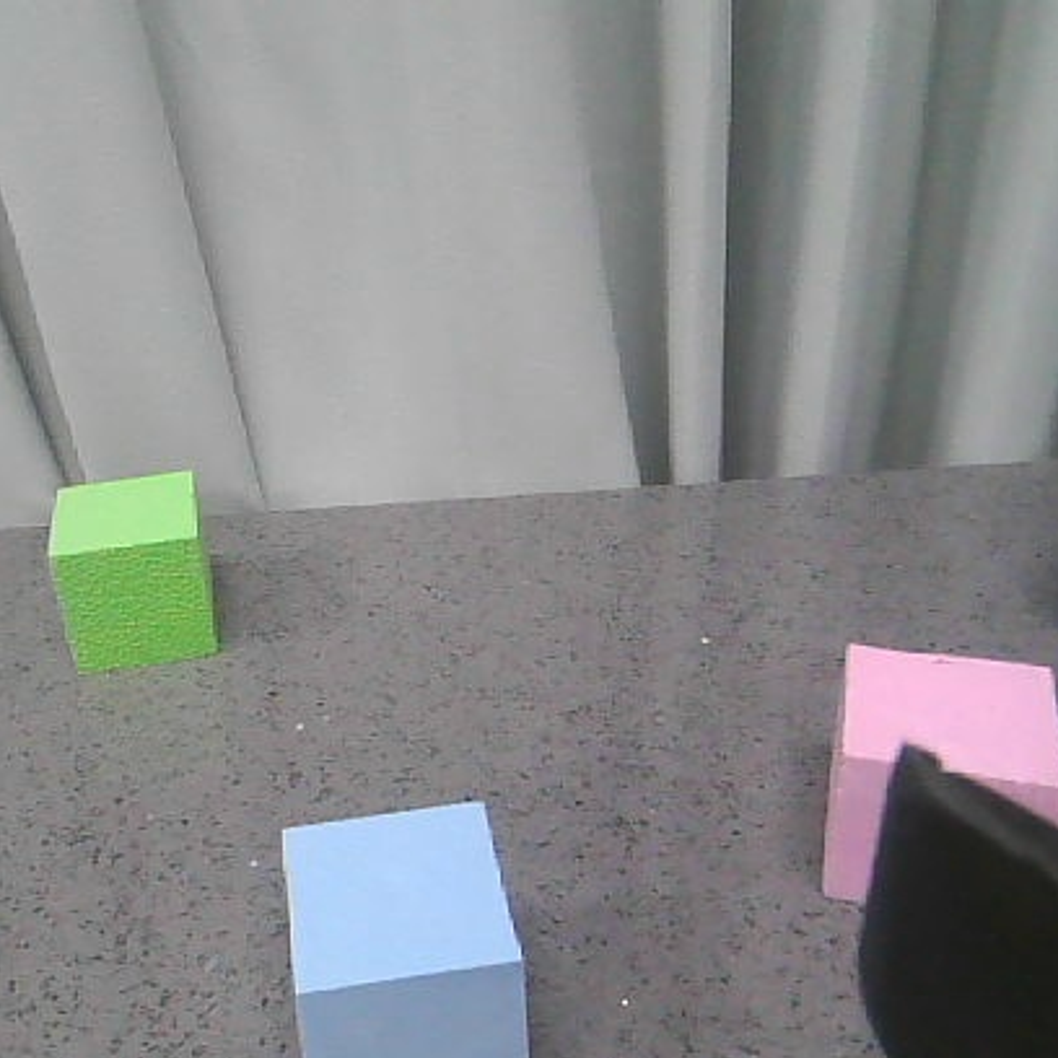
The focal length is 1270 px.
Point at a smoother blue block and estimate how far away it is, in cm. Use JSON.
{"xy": [400, 927], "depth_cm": 33.4}
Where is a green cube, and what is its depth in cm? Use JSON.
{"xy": [130, 556], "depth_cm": 51.9}
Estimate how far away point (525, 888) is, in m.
0.424
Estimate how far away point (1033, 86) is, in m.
0.572
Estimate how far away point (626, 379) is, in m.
0.647
